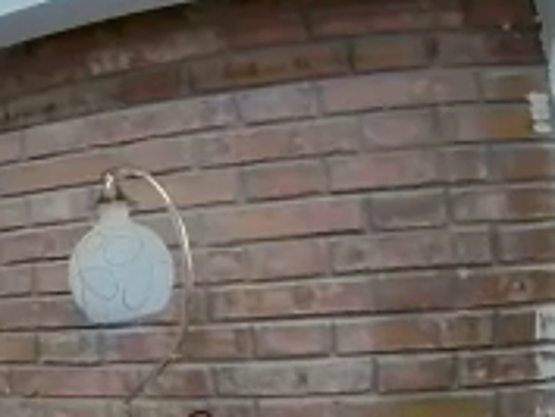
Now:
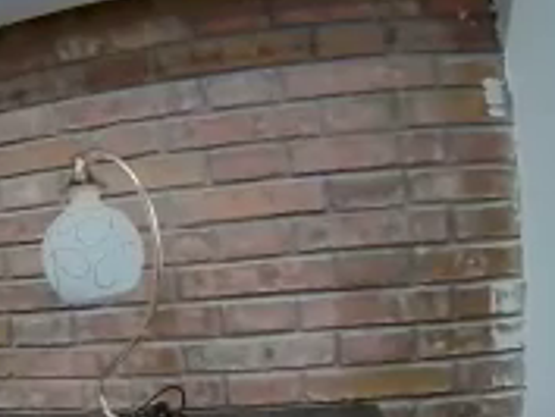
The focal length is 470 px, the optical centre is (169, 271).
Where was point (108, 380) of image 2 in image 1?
[135, 402]
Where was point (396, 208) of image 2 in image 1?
[438, 228]
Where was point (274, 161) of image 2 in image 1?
[311, 178]
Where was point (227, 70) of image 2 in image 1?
[262, 84]
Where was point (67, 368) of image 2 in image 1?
[94, 387]
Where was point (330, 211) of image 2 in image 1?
[369, 231]
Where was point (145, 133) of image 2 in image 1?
[178, 148]
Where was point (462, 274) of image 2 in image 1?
[506, 298]
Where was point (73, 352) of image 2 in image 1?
[100, 372]
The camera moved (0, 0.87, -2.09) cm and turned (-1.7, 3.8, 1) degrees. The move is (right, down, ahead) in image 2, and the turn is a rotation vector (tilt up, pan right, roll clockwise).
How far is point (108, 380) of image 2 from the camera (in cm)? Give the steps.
Match in image 1: (135, 402)
Lens distortion: small
Without the rotation = (135, 402) rotated by (1.7, -3.8, -1) degrees = (106, 389)
Disparity in y = 389 - 380 = 9 px, too small to triangulate
Depth by eye: about 77.2 cm
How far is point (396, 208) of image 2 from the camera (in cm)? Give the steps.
Match in image 1: (438, 228)
Lens distortion: too large to triangulate
Depth by eye: about 66.4 cm
